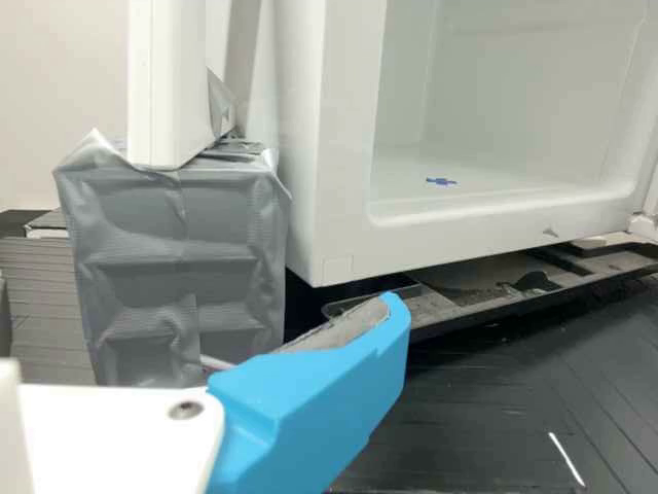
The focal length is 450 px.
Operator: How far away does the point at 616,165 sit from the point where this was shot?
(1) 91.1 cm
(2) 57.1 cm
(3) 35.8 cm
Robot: 3
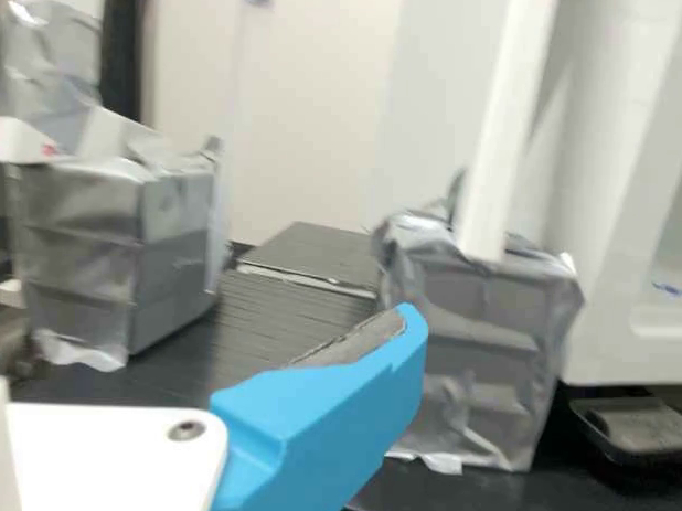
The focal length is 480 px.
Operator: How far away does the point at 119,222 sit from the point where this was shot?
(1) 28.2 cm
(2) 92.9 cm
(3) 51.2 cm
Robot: 1
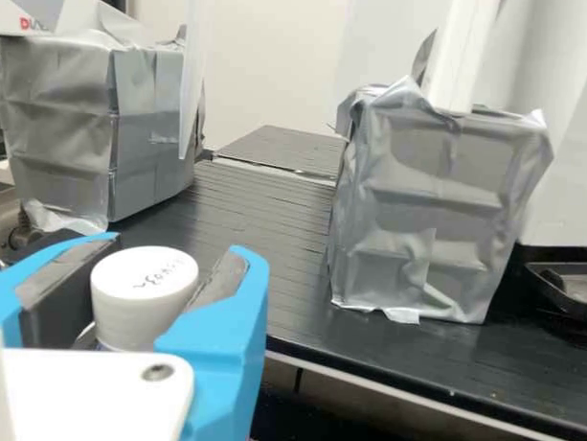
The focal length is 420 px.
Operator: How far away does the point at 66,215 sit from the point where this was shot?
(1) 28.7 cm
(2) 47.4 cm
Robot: 1
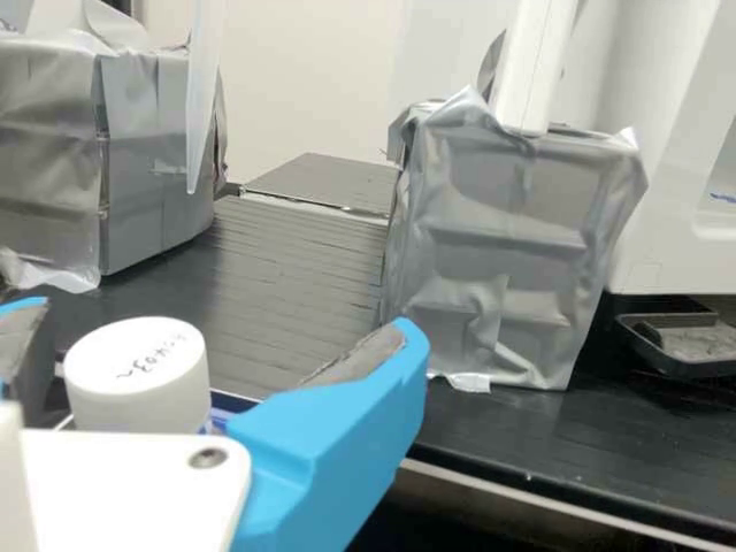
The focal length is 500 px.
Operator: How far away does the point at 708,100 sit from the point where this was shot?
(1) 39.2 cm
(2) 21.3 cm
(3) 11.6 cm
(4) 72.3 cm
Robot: 2
